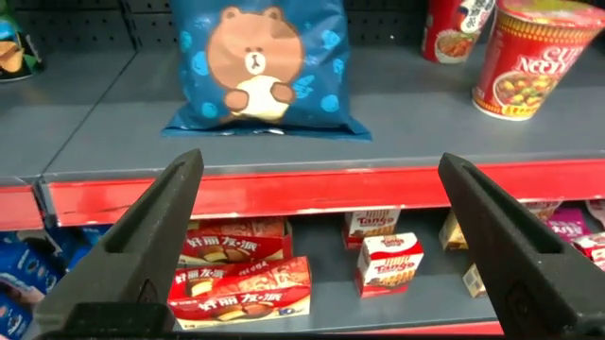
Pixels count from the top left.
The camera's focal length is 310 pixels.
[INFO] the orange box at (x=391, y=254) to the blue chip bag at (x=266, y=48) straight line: 423 mm
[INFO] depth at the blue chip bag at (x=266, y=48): 274 mm
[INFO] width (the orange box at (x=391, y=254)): 114 mm
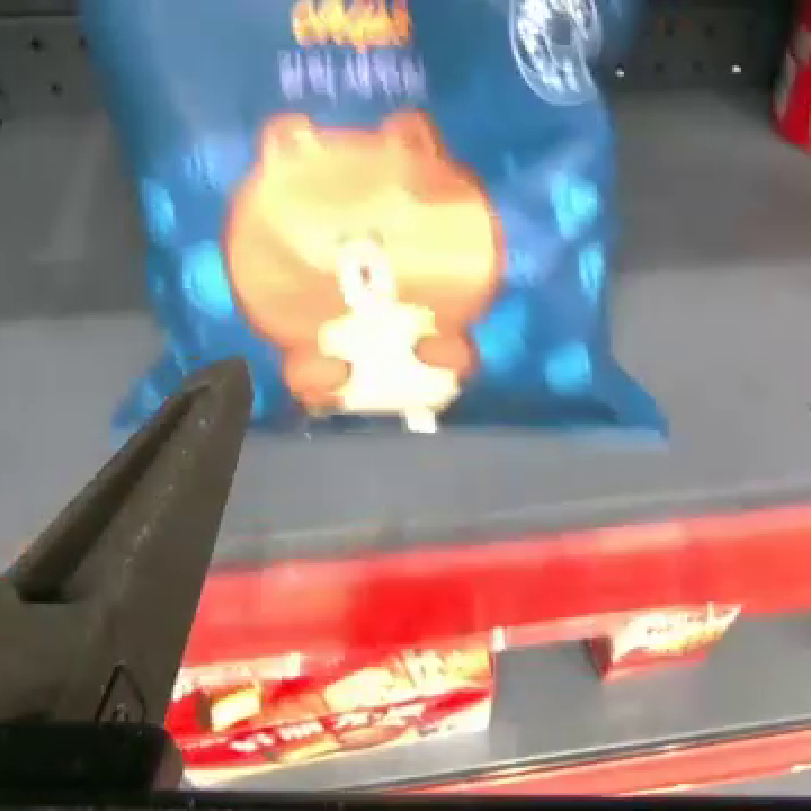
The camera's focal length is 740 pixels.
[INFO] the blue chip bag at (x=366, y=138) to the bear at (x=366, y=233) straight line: 28 mm
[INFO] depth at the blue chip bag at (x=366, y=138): 224 mm
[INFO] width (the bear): 89 mm
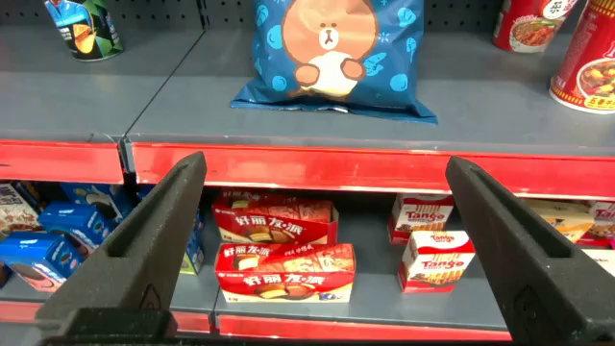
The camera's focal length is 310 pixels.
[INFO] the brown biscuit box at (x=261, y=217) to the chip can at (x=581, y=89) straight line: 512 mm
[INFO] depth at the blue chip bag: 300 mm
